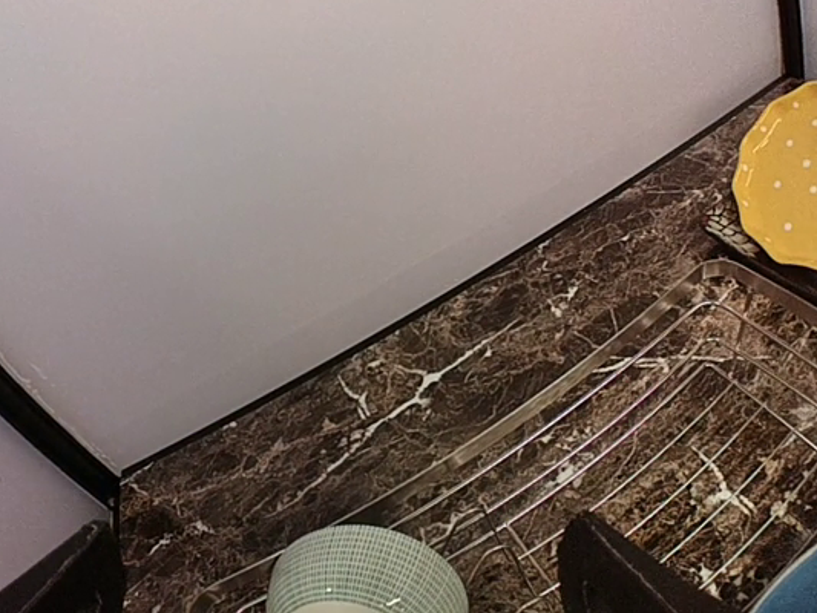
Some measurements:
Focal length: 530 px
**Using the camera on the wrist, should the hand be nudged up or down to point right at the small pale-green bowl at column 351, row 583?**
down

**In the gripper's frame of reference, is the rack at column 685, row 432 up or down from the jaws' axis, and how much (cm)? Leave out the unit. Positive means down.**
+14.3

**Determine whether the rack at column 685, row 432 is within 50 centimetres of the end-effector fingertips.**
Yep

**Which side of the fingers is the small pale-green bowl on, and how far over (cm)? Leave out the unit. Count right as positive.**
+0.7

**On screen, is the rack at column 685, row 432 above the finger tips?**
Yep

